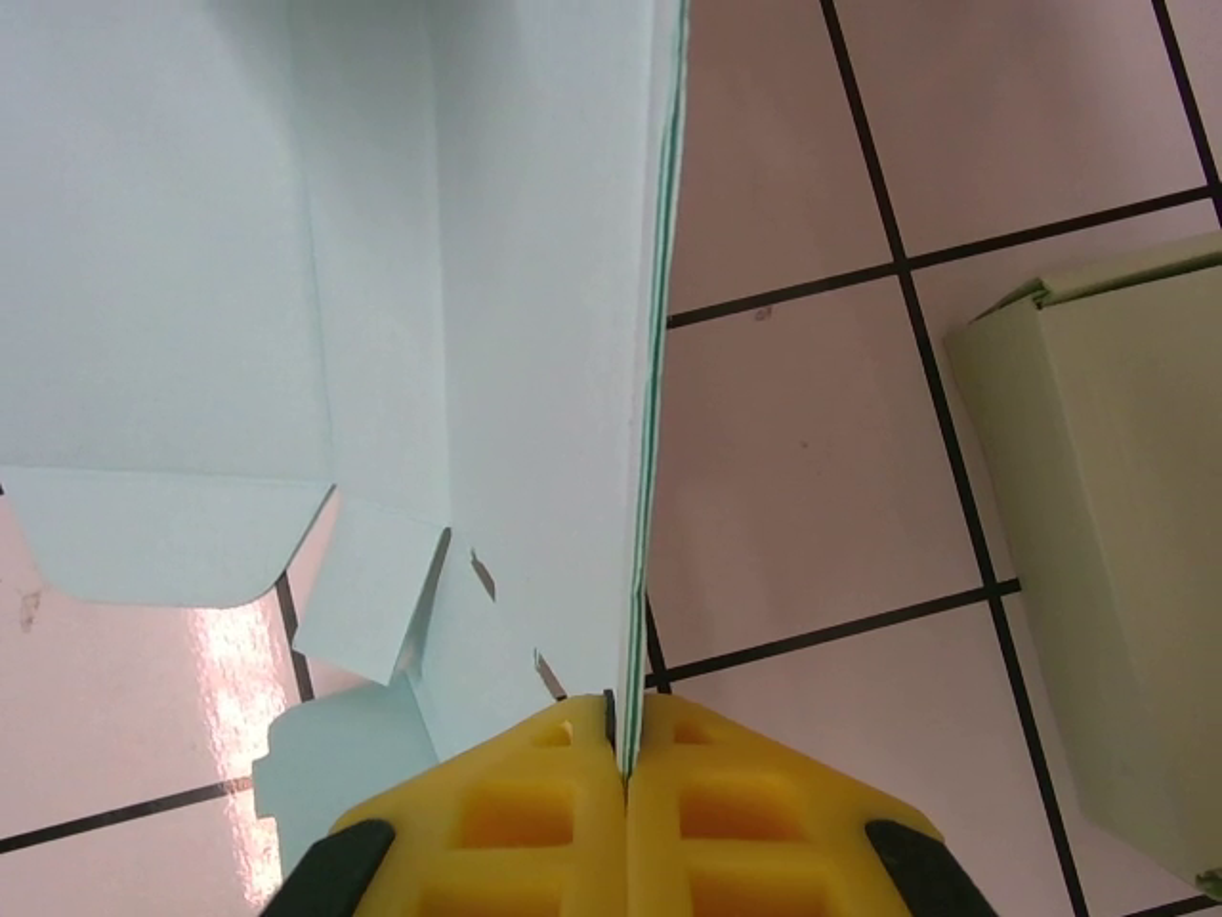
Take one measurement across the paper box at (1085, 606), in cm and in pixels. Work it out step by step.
Real span ≈ 15.0 cm
Edges: (1085, 268), (1085, 810)
Span in the image = 810 − 268 = 542 px
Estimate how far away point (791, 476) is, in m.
0.221
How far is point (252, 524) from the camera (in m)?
0.215
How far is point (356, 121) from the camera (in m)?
0.179
